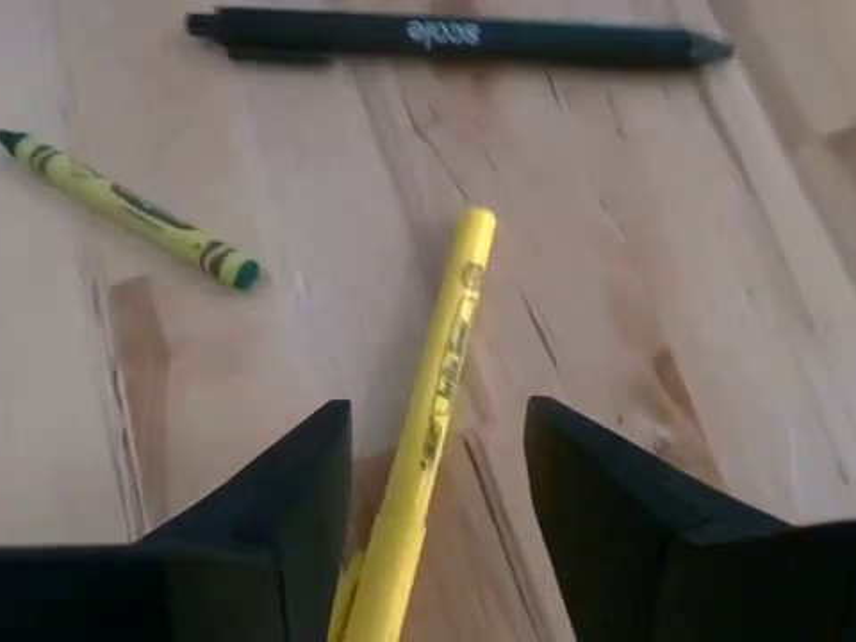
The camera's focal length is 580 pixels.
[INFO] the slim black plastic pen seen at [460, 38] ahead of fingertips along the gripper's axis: 2.7 inches
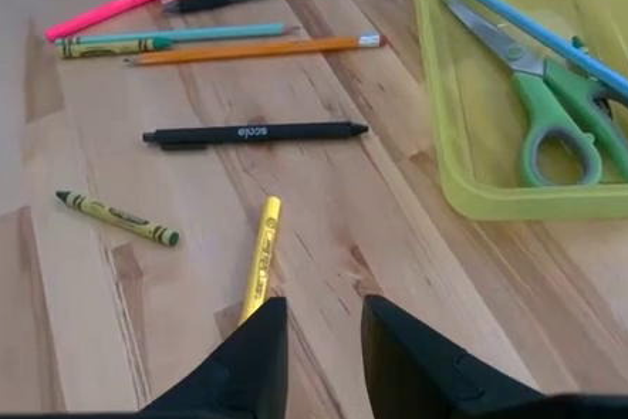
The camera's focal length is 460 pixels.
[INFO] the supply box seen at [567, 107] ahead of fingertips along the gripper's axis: 7.2 inches
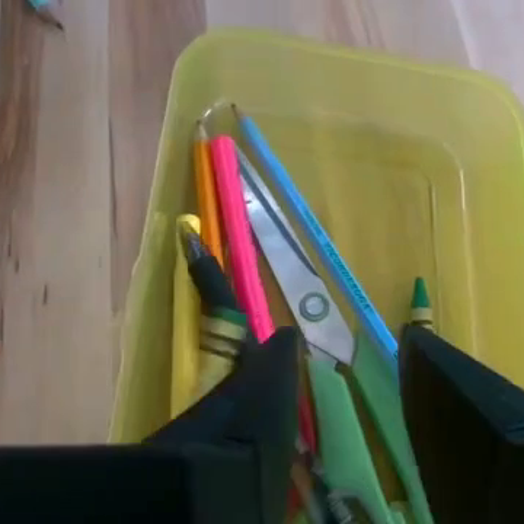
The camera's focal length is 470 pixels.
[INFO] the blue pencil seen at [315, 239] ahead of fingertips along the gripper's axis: 3.2 inches
